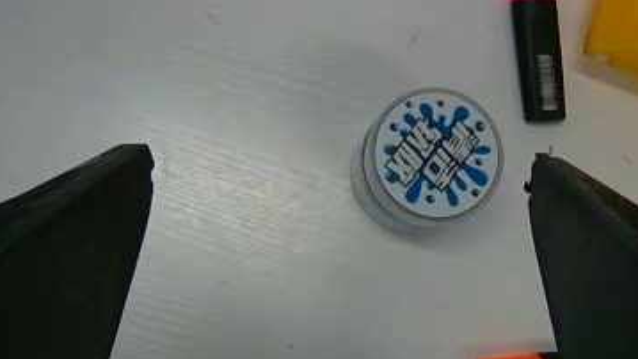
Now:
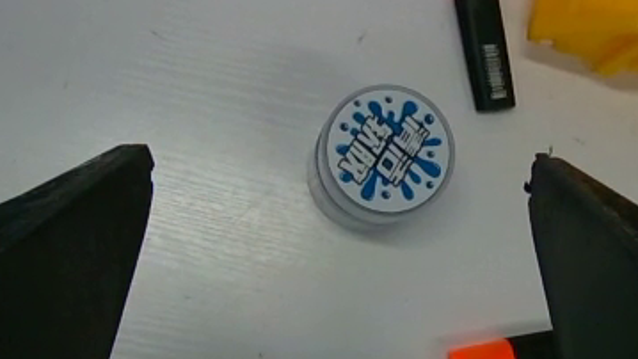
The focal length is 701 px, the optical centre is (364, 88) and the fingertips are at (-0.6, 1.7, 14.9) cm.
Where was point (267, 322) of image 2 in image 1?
[299, 314]
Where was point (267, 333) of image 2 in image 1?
[298, 325]
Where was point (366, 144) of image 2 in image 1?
[415, 147]
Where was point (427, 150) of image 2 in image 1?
[475, 157]
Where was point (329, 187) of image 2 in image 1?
[374, 186]
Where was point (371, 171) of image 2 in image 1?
[417, 174]
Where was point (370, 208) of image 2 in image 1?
[413, 211]
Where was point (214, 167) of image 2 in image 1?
[258, 155]
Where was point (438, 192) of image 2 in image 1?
[483, 201]
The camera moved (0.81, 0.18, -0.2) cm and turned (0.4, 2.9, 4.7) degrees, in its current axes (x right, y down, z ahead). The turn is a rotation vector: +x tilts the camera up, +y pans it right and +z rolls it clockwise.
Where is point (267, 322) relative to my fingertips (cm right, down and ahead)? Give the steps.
In image 1: (299, 314)
Lens distortion: small
Without the rotation = (299, 314) rotated by (-0.4, -2.9, -4.7) degrees = (282, 327)
Parallax in x = 282 - 267 = 15 px
Pixels from centre = 282 - 364 = -82 px
Depth = (focal length * move right - pixels from centre * move ahead) / parallax = (701 * 0.81 - (-82) * (-0.2)) / 15 = (567.81 - 16.4) / 15 = 551.41 / 15 = 36.8 cm
Right of the camera = (x - centre x) * depth / focal length = (267 - 364) * 36.8 / 701 = -5.1 cm
Down from the camera = (y - centre y) * depth / focal length = (322 - 88) * 36.8 / 701 = 12.3 cm
Offset = (right, down, depth) - fingertips = (-5.1, 12.3, 36.8) - (-0.6, 1.7, 14.9) = (-4.5, 10.6, 21.9) cm
Between the fingers? no
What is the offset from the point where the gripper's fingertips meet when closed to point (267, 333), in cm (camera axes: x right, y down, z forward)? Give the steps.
In image 1: (298, 325)
Lens distortion: small
Without the rotation = (298, 325) rotated by (-0.4, -2.9, -4.7) degrees = (282, 338)
Parallax in x = 282 - 267 = 15 px
Pixels from centre = 282 - 364 = -82 px
Depth = (focal length * move right - pixels from centre * move ahead) / parallax = (701 * 0.81 - (-82) * (-0.2)) / 15 = (567.81 - 16.4) / 15 = 551.41 / 15 = 36.8 cm
Right of the camera = (x - centre x) * depth / focal length = (267 - 364) * 36.8 / 701 = -5.1 cm
Down from the camera = (y - centre y) * depth / focal length = (333 - 88) * 36.8 / 701 = 12.9 cm
Offset = (right, down, depth) - fingertips = (-5.1, 12.9, 36.8) - (-0.6, 1.7, 14.9) = (-4.5, 11.2, 21.9) cm
Between the fingers? no
